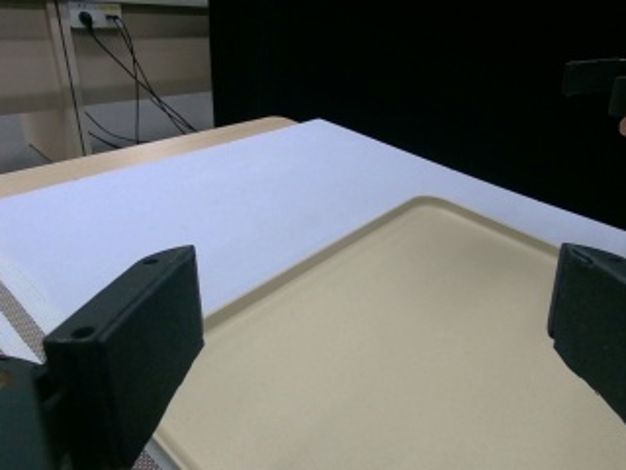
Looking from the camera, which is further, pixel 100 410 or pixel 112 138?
pixel 112 138

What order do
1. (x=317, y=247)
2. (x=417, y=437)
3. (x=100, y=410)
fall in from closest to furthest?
(x=100, y=410) → (x=417, y=437) → (x=317, y=247)

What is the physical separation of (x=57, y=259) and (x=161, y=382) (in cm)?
33.1

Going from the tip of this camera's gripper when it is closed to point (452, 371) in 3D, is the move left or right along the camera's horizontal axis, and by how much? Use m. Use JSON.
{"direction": "right", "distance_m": 0.079}

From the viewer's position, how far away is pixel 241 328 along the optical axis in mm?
304

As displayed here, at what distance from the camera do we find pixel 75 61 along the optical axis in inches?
63.25

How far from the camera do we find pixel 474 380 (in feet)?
0.92

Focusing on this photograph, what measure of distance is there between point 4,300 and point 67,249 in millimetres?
67

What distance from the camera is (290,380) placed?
0.27 meters

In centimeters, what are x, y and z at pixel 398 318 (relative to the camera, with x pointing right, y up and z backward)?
(6.7, -6.5, -32.7)

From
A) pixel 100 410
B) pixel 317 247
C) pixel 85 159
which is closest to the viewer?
pixel 100 410

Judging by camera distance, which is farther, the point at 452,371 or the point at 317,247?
the point at 317,247

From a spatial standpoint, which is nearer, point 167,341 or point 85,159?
point 167,341

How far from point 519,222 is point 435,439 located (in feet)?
1.08

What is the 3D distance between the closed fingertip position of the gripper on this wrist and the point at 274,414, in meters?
0.17

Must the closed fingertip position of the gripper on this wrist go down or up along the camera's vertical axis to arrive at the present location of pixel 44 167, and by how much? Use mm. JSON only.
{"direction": "up", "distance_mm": 86}

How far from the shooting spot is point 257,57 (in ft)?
4.22

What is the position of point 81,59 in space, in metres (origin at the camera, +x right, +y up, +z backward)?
(-0.881, 0.669, -1.677)

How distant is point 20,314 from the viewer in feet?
1.00

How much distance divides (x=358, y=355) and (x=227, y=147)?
1.283 ft

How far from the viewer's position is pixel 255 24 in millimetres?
1246

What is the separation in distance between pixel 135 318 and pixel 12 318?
291 millimetres

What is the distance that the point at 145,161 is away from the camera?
561mm

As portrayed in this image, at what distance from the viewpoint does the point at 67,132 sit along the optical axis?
175.2cm

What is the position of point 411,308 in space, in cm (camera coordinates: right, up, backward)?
(8.0, -5.9, -33.6)

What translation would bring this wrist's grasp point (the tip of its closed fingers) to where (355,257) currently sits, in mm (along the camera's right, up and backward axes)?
(22, -13, -278)

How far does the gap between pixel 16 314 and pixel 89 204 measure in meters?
0.15
